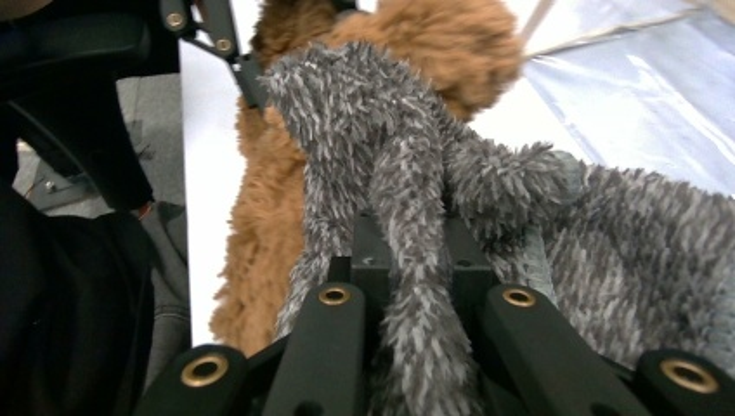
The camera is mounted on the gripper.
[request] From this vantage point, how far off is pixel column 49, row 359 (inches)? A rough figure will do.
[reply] 10 inches
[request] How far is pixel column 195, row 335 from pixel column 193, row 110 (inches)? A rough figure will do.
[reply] 9 inches
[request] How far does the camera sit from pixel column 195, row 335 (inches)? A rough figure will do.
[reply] 9 inches
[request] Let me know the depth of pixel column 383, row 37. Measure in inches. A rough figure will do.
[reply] 6 inches
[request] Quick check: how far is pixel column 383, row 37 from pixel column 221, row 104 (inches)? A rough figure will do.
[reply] 9 inches
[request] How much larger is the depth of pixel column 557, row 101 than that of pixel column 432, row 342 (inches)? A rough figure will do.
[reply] 10 inches
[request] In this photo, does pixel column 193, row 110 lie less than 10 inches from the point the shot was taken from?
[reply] No
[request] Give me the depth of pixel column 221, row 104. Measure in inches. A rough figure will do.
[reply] 14 inches
